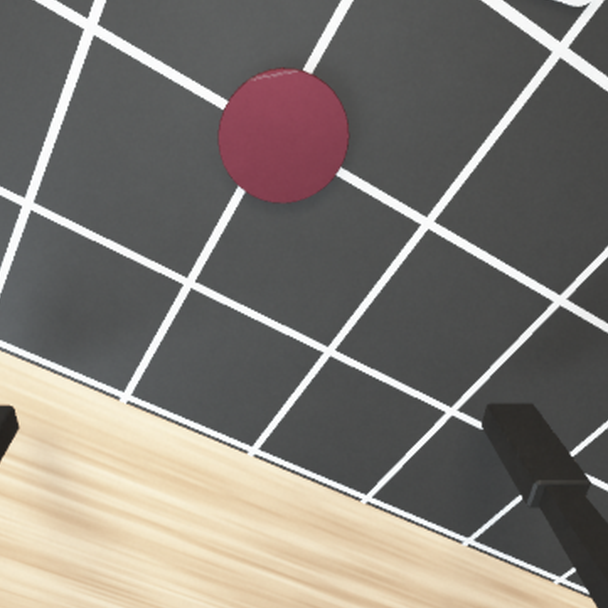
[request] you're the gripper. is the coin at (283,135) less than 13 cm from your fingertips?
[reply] Yes.
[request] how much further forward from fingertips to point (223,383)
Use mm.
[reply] 13 mm.
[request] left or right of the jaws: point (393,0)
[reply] Right.
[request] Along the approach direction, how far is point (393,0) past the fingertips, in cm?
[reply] 1.0 cm.
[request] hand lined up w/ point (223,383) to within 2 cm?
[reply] Yes.
